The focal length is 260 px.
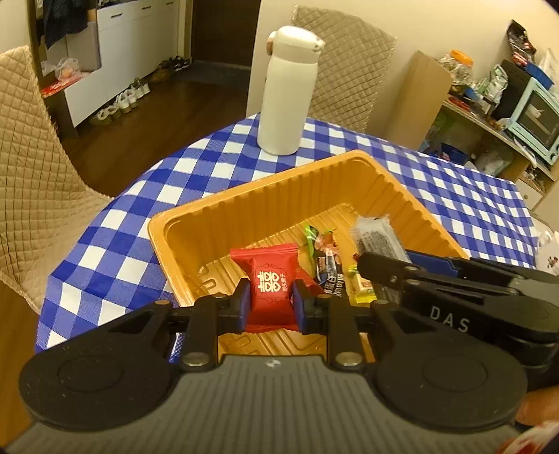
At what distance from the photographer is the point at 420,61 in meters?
0.834

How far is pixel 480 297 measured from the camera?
83 mm

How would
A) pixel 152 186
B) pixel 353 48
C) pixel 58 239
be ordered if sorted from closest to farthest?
pixel 152 186 → pixel 58 239 → pixel 353 48

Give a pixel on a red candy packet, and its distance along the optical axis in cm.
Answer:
[271, 285], 14.7 cm

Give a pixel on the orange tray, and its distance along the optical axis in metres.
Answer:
(280, 182), 0.256 metres

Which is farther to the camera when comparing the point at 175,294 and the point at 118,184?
the point at 118,184

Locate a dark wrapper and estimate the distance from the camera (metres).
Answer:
[327,271], 0.245 metres

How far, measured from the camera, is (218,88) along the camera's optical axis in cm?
213.0

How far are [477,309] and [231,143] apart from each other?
0.376 m

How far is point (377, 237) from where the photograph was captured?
18.0cm

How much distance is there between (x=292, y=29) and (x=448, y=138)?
125.8 centimetres

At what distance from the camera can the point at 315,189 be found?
293 millimetres

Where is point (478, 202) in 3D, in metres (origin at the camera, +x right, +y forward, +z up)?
(0.430, 0.420, 0.039)

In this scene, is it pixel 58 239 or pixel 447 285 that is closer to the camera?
pixel 447 285

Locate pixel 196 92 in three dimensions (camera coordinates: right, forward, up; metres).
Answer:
(-0.684, 2.054, 1.146)

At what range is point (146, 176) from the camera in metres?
0.322

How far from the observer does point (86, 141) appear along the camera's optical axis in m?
1.470

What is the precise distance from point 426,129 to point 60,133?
226.0cm

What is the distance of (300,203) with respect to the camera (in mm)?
292

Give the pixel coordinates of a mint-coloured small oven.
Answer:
[535,122]

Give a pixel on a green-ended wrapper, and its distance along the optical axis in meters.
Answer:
(311, 238), 0.275 meters

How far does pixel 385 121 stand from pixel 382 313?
1.358m
